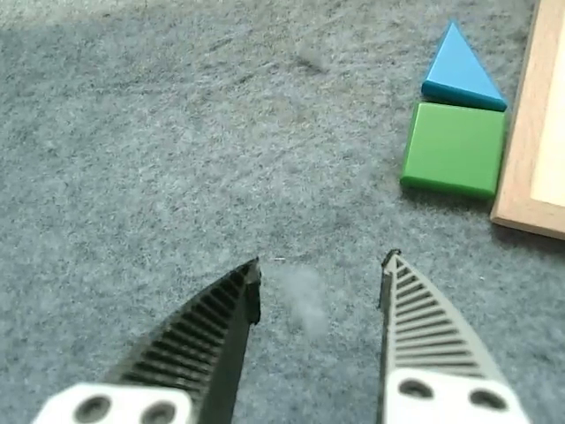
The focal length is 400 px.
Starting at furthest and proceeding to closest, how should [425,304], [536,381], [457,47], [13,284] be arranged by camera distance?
1. [13,284]
2. [457,47]
3. [536,381]
4. [425,304]

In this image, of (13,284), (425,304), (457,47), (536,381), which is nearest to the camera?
(425,304)

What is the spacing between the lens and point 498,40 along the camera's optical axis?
6.85 inches

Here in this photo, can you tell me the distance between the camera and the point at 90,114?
8.41 inches

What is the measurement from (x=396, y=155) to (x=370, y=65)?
0.046 meters

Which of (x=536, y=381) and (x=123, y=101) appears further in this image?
(x=123, y=101)

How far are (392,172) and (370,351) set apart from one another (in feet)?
0.239

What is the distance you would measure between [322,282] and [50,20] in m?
0.226

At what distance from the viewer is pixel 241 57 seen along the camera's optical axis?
20.1 cm

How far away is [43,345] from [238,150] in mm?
126

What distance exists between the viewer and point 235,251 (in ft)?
0.566

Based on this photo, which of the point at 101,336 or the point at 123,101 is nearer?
the point at 101,336

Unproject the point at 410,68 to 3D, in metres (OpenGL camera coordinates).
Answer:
(0.058, 0.065, -0.180)

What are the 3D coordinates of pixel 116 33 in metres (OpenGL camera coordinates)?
(-0.092, 0.101, -0.224)

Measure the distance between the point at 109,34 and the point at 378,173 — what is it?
6.75 inches

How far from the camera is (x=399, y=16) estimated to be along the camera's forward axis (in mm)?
188

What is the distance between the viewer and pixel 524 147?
15.1 cm

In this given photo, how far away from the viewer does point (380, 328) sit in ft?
0.505

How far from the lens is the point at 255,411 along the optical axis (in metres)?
0.157

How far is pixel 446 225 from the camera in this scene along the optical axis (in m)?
0.159

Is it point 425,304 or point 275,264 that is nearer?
point 425,304

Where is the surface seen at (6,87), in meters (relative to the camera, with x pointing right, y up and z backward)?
(-0.162, 0.074, -0.235)
